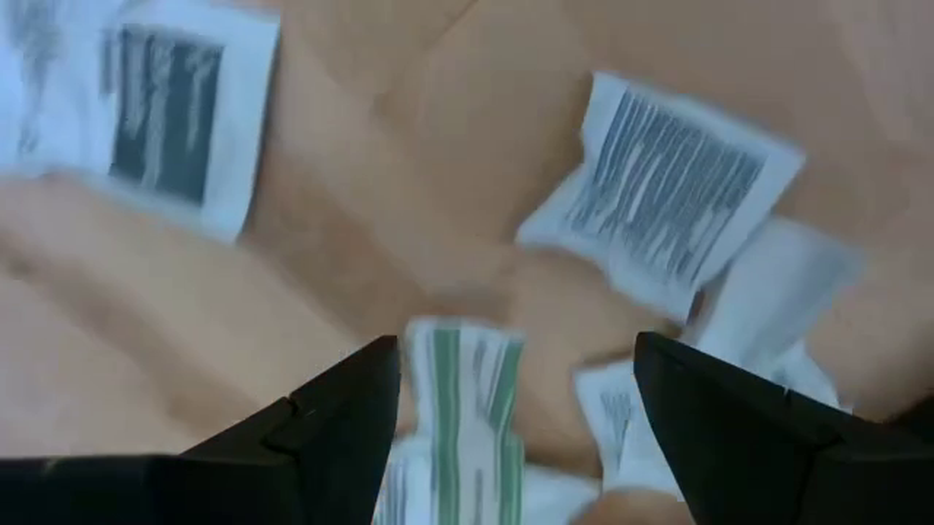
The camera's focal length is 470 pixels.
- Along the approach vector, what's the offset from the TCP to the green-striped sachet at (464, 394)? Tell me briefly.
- Around 1.8 cm to go.
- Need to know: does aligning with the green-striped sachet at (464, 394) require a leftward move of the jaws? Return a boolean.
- True
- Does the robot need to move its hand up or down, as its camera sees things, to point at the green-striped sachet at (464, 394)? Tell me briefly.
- Down in the wrist-cam view.
